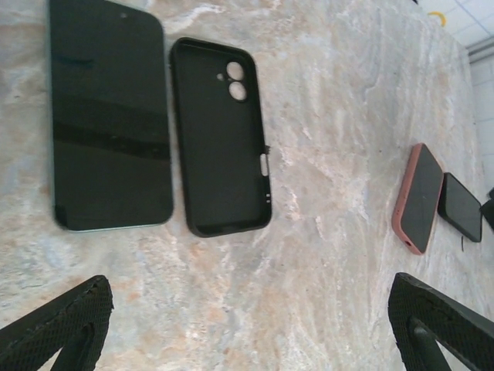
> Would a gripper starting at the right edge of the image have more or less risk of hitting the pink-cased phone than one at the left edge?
more
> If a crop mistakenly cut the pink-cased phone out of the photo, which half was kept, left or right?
left
